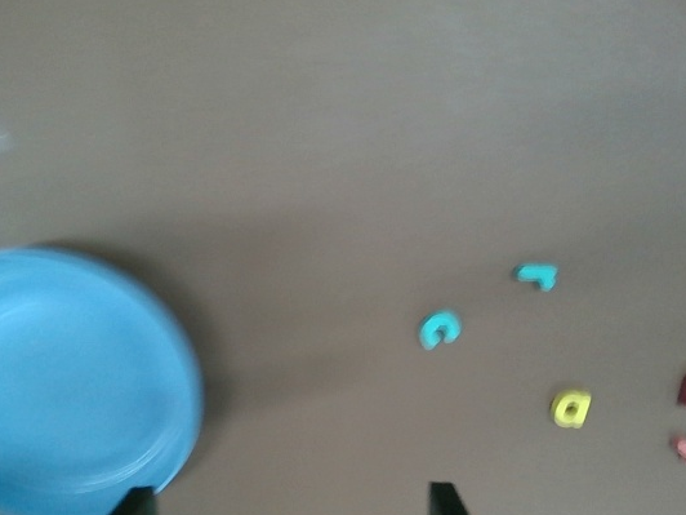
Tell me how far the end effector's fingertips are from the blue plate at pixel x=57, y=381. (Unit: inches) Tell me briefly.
The fingertips are 9.8 inches from the blue plate.

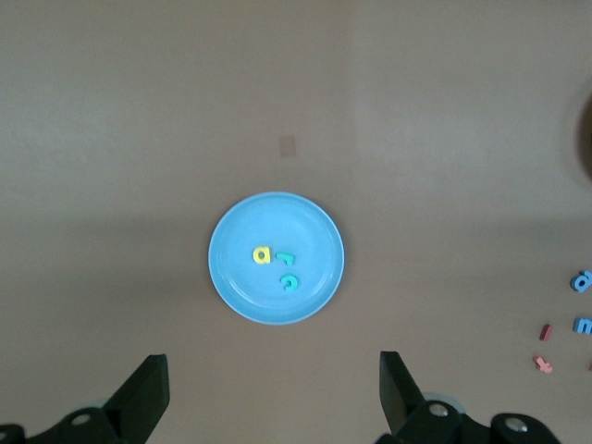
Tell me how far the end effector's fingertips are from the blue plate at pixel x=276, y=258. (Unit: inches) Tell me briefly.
The fingertips are 15.0 inches from the blue plate.

